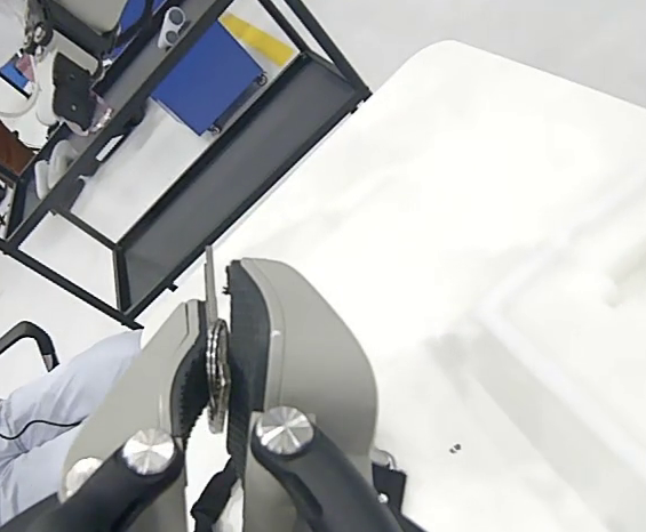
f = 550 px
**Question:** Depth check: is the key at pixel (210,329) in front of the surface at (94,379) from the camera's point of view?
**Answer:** Yes.

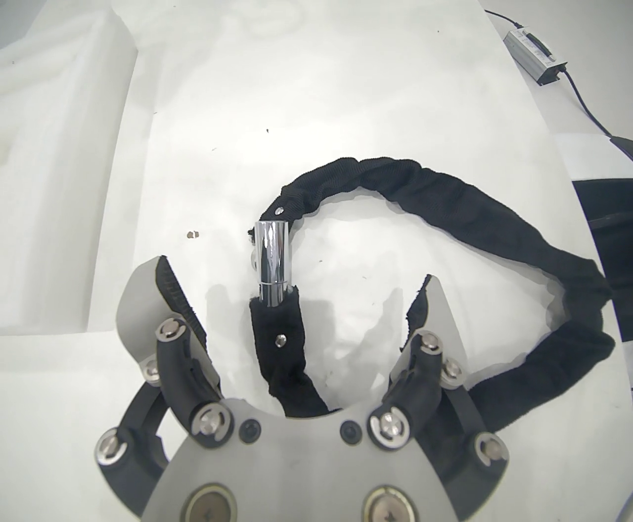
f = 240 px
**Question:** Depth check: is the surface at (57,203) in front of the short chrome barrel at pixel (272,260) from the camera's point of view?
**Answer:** No.

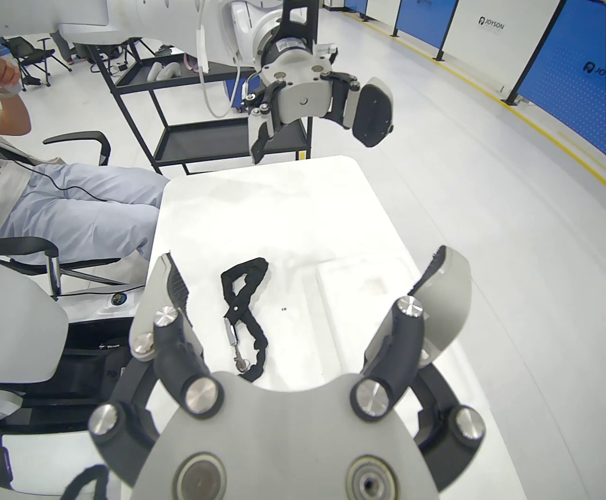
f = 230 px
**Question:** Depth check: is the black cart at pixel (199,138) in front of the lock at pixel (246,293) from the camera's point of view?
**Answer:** No.

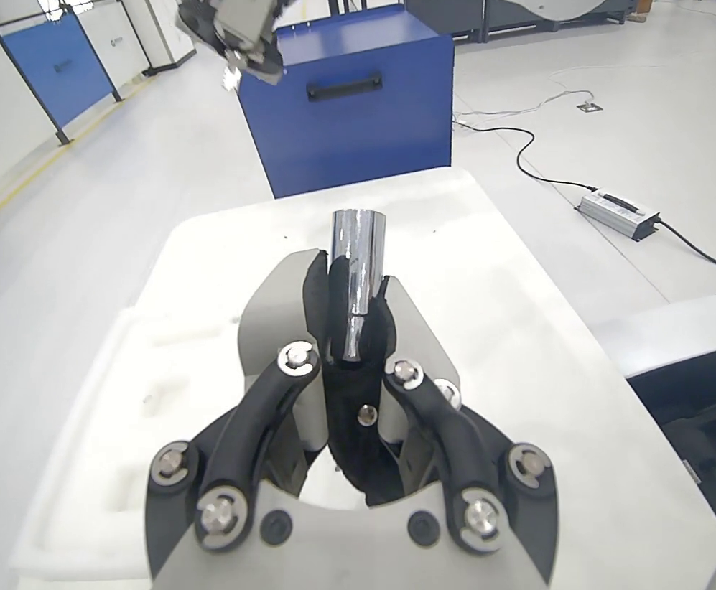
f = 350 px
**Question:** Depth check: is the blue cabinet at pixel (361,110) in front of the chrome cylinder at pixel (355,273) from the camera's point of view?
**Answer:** No.

